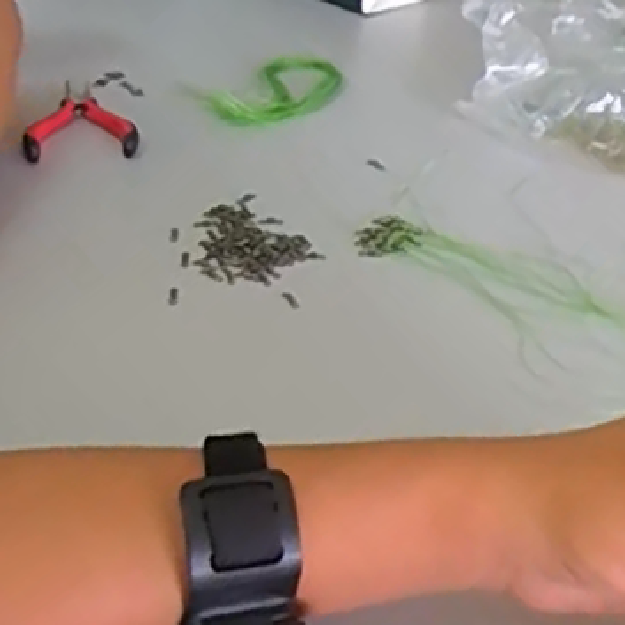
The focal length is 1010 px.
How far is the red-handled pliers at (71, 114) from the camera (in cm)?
72.0
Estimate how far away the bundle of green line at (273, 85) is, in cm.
77.4
